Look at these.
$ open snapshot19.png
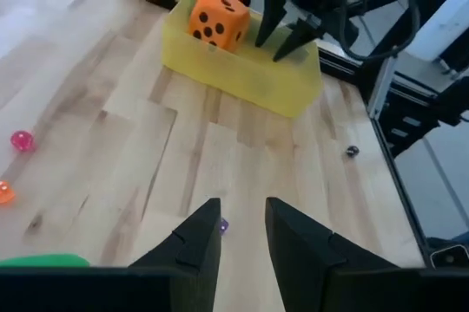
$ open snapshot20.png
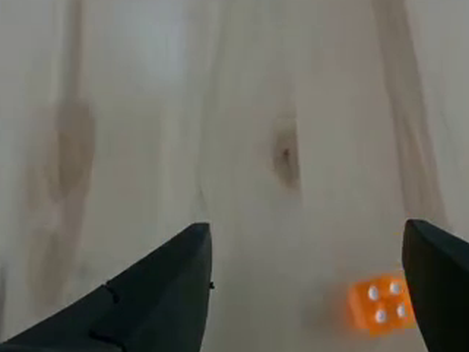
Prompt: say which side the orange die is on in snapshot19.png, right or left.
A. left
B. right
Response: A

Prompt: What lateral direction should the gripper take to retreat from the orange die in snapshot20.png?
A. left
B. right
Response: A

